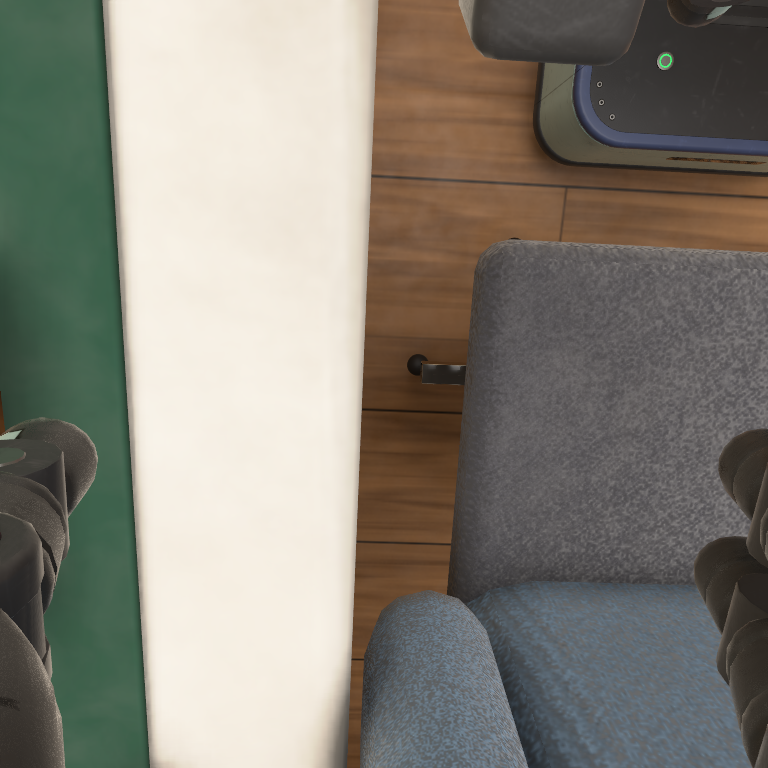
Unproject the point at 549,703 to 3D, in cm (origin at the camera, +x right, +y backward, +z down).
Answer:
(12.1, -41.8, 23.3)

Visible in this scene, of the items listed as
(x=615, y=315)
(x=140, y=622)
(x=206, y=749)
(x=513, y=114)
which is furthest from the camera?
(x=513, y=114)

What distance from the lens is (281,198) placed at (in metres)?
0.275

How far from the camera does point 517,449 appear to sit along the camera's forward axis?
524mm

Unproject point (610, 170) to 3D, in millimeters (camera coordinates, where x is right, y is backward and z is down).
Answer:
(395, -1001, -372)

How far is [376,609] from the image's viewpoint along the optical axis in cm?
120.1

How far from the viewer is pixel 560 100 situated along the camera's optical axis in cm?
79.5

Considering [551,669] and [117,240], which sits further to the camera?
[551,669]

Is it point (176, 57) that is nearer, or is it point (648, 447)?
point (176, 57)

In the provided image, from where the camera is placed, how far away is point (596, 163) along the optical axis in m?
0.912

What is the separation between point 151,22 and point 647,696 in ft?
1.692

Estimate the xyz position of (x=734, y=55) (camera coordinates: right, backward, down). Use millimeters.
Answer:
(442, -724, -414)

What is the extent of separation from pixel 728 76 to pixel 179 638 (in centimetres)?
87.0

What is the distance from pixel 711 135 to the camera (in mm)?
746

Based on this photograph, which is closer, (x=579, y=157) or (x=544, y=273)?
(x=544, y=273)

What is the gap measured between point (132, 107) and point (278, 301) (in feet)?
0.357

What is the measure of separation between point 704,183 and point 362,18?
0.959 meters

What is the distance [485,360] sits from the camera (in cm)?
51.3

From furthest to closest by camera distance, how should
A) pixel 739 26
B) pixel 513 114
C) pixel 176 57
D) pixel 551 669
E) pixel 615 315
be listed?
1. pixel 513 114
2. pixel 739 26
3. pixel 615 315
4. pixel 551 669
5. pixel 176 57

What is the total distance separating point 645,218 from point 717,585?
1.023 meters

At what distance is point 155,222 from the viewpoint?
0.276 m

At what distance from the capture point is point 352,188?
28.1 centimetres

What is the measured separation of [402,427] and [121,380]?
0.839m
